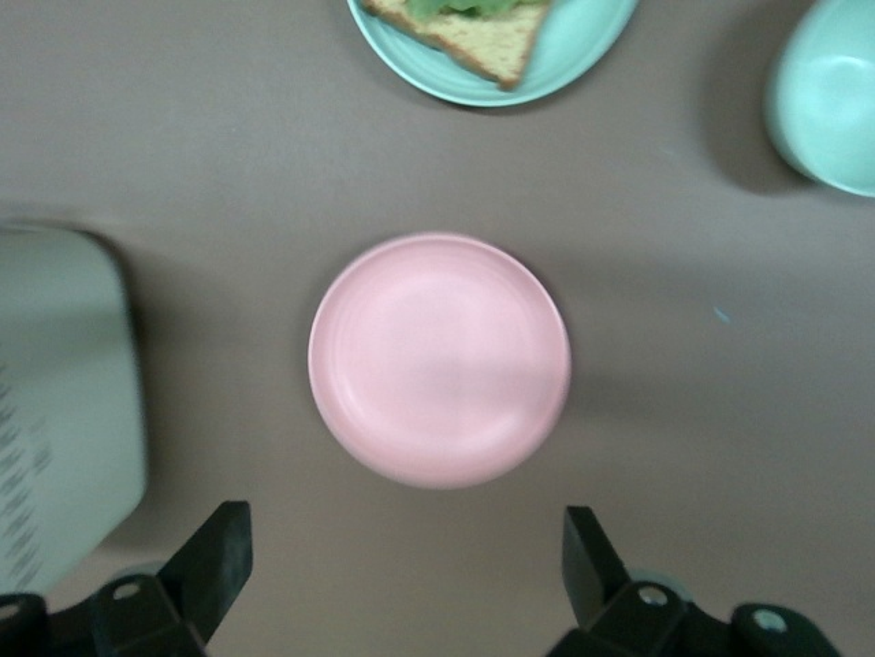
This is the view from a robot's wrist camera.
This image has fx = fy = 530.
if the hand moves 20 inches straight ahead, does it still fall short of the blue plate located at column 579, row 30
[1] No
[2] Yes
1

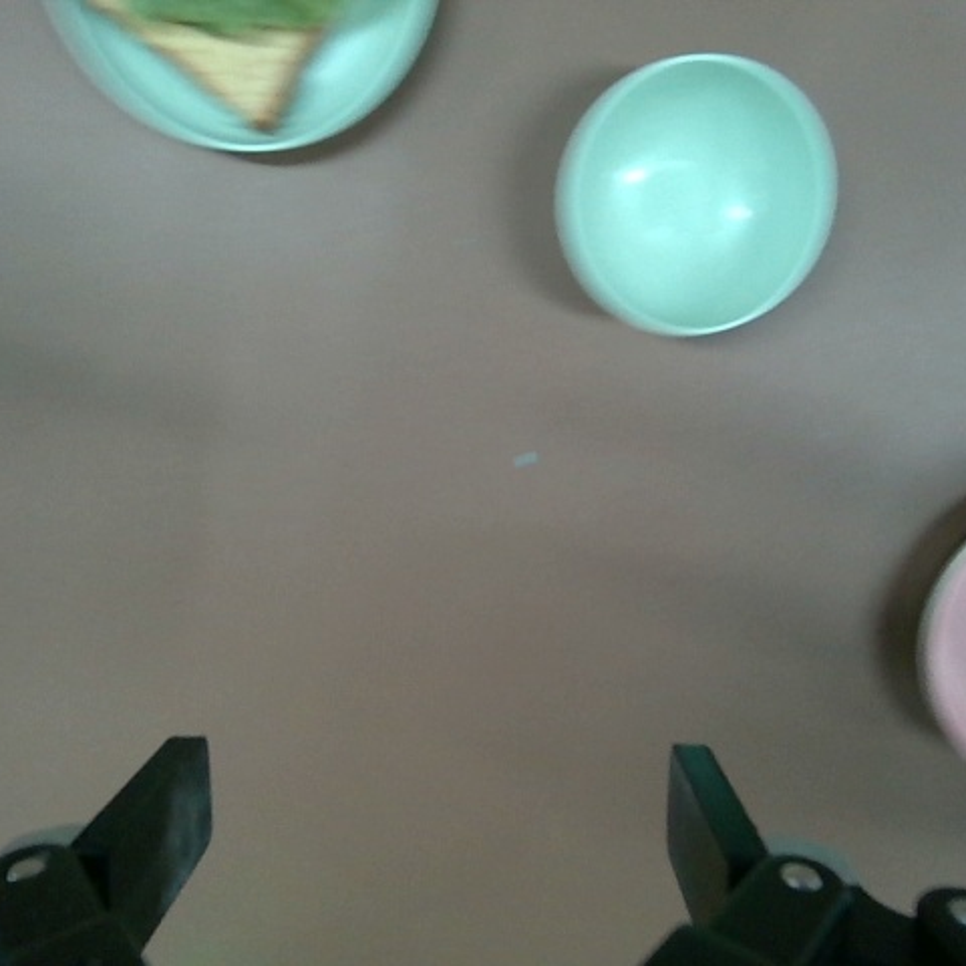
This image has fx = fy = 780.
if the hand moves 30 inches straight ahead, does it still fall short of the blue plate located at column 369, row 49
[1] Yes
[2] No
2

